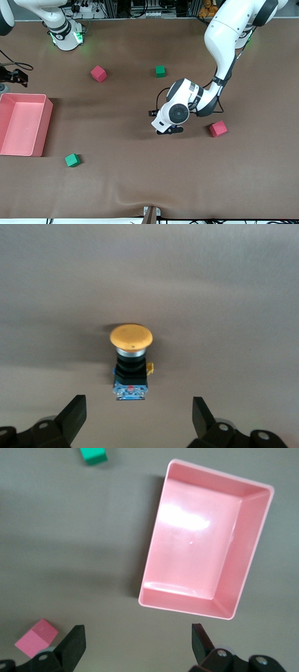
Compute the x-y correction (gripper frame, no approach) needed to point the gripper at the button seen at [131, 364]. -> 9 mm to the left; 35 mm up
